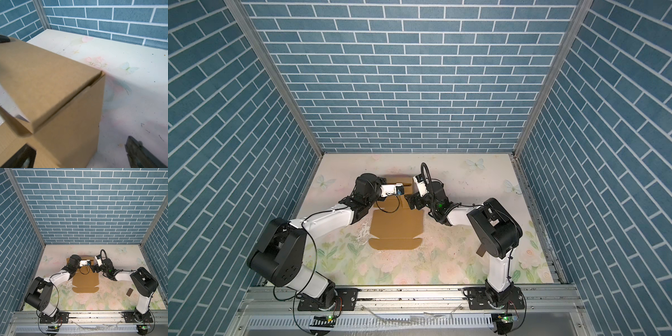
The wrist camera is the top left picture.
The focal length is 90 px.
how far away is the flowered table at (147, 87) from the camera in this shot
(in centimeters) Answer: 23.0
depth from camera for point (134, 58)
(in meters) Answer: 0.299
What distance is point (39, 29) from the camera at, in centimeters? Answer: 60.0
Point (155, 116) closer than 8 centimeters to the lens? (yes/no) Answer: No.
